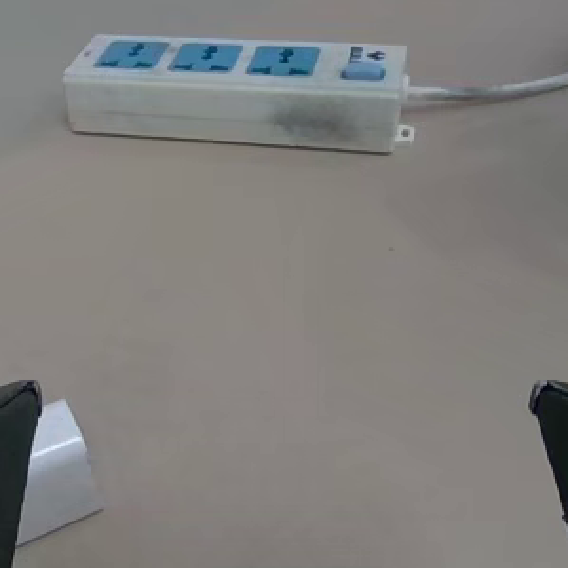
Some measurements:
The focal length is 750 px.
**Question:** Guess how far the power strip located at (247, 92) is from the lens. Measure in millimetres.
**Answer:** 354 millimetres

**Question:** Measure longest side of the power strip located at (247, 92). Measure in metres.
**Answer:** 0.162 metres

